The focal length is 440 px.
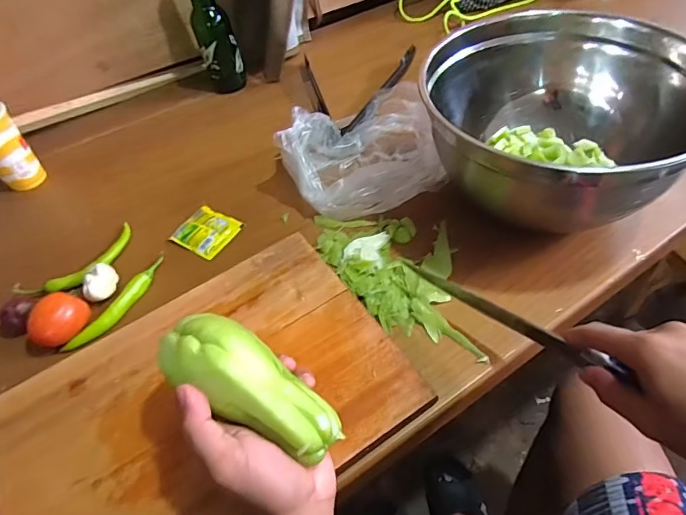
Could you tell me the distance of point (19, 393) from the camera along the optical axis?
17.99 inches

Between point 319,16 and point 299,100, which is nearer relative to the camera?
point 299,100

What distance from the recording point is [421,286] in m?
0.491

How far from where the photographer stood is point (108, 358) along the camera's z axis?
1.554 ft

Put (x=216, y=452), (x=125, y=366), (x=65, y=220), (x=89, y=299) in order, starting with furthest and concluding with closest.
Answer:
(x=65, y=220) → (x=89, y=299) → (x=125, y=366) → (x=216, y=452)

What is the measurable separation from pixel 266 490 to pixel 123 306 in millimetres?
317

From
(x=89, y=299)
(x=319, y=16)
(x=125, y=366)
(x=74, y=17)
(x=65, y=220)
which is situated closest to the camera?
(x=125, y=366)

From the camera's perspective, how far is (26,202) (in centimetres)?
69.3

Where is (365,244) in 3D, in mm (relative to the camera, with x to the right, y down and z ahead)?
(28, -16, 530)

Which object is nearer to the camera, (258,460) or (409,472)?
(258,460)

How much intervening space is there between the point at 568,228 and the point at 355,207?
0.260 m

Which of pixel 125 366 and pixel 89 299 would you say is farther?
pixel 89 299

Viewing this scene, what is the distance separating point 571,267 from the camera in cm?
49.9

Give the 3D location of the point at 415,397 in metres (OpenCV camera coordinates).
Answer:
(0.066, 0.126, 0.399)

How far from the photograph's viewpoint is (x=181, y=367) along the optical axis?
0.330m

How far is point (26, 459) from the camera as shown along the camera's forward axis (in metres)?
0.407

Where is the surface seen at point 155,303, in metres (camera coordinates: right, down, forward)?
(-0.213, 0.052, 0.521)

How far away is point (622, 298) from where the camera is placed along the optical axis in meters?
1.307

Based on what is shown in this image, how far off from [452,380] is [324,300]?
0.512ft

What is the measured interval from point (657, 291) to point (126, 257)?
1.356m

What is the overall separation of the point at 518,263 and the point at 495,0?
0.709 m

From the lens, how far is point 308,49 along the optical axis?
915 millimetres

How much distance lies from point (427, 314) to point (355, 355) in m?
0.091
